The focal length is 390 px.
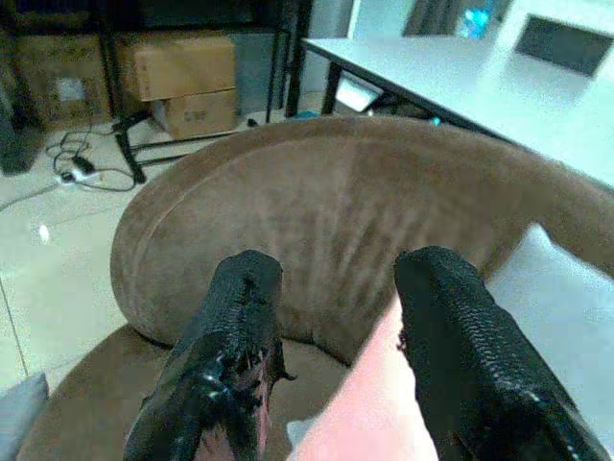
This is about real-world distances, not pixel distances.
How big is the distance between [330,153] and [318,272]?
175 millimetres

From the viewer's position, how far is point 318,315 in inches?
24.00

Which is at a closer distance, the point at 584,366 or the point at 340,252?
the point at 584,366

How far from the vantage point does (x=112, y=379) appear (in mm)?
556

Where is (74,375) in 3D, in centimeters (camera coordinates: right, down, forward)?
(-34.2, 21.6, 57.0)

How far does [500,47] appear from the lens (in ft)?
3.627

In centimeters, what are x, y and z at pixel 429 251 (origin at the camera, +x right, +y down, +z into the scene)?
(2.8, 0.6, 9.1)

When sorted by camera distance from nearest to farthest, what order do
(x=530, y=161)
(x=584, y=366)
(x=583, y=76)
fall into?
(x=584, y=366) → (x=530, y=161) → (x=583, y=76)

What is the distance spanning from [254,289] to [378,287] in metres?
0.497

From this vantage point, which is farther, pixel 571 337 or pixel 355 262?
pixel 355 262

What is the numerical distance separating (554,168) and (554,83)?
512 mm

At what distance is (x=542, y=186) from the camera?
1.623 feet

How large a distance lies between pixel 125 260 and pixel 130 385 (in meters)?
0.177

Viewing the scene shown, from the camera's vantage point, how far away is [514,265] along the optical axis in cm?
42.5

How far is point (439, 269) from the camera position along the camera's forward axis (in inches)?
3.20

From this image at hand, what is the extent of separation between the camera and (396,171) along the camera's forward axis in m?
0.543

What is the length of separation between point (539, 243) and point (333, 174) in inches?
10.63

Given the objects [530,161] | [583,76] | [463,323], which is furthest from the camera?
[583,76]

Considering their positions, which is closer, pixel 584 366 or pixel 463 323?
pixel 463 323

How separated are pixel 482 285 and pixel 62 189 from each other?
163.9 centimetres

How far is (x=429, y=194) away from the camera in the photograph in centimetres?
52.6

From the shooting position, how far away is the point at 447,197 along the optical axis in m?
0.519

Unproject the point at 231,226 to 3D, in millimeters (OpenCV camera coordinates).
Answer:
(-106, -1, 543)
